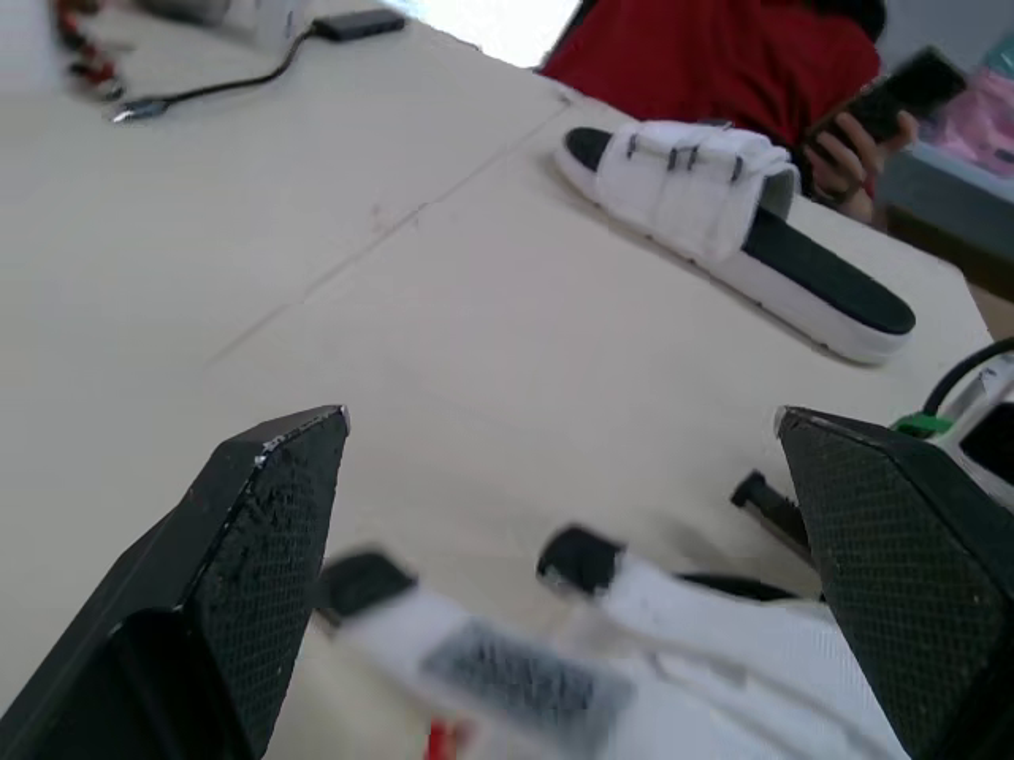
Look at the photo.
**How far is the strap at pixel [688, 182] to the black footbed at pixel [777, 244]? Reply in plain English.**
The distance is about 7.4 centimetres.

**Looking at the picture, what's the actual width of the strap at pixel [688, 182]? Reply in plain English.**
Probably around 8.1 centimetres.

